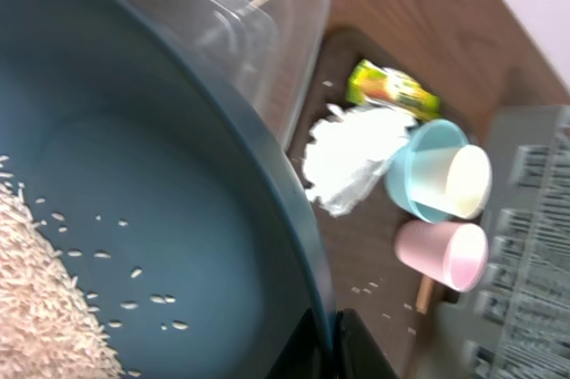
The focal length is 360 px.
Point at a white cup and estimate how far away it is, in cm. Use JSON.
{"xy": [450, 177], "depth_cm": 36.5}
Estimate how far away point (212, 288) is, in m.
0.139
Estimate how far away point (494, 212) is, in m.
0.517
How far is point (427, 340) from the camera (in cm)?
52.5
